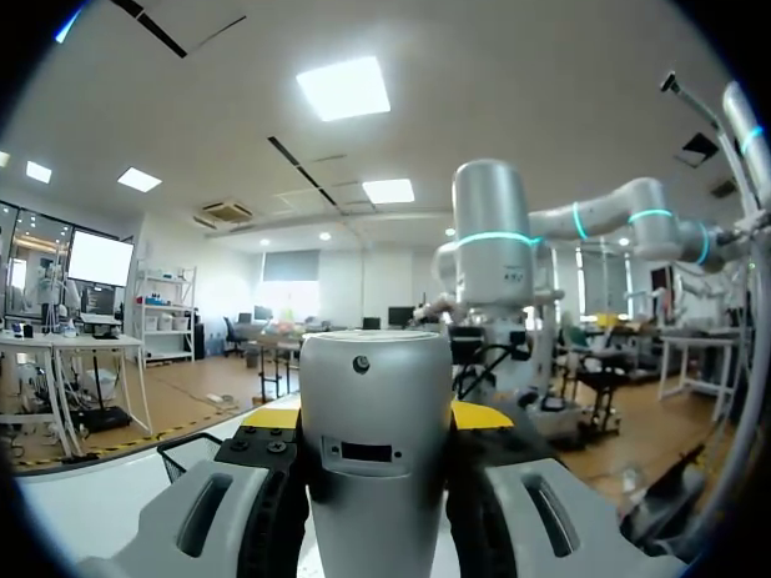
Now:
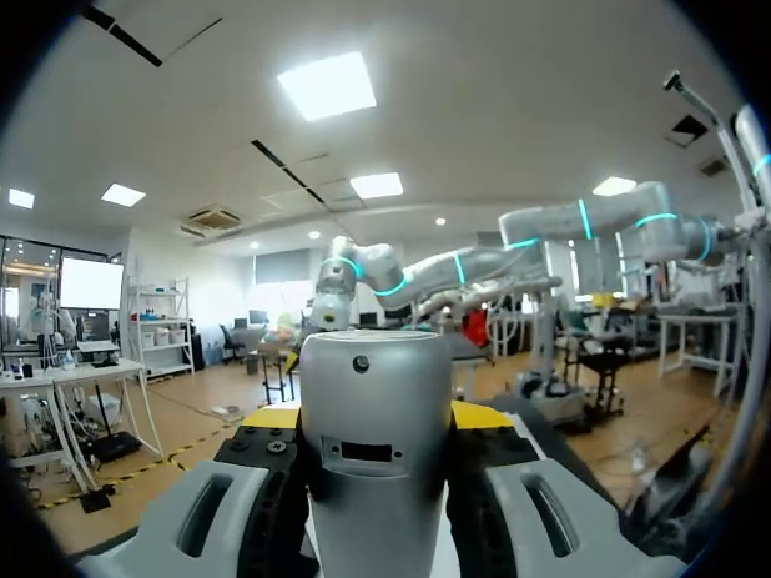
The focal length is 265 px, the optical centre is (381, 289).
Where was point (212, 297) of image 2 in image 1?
[219, 290]
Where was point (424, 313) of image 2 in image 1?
[424, 316]
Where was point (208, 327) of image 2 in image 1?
[213, 318]
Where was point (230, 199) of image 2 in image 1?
[244, 193]
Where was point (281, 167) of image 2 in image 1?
[295, 166]
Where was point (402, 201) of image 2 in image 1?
[412, 208]
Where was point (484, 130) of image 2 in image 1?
[496, 141]
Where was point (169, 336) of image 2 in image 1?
[172, 322]
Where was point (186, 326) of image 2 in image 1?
[190, 314]
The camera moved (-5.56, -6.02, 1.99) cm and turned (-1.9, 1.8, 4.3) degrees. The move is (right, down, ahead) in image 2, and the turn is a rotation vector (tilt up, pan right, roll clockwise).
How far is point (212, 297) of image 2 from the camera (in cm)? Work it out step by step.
Match in image 1: (219, 290)
Lens distortion: too large to triangulate
Depth by eye ≈ 486.2 cm
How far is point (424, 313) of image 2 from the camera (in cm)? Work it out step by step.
Match in image 1: (424, 316)
Lens distortion: small
Without the rotation = (424, 316) rotated by (1.9, -1.8, -4.3) degrees = (417, 304)
Shift in y = 304 - 313 = -9 px, too small to triangulate
Depth by eye ≈ 176.4 cm
